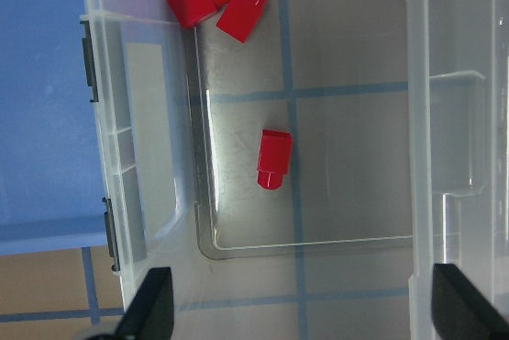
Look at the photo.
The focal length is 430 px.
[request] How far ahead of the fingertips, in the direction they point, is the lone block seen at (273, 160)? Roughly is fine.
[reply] approximately 10 in
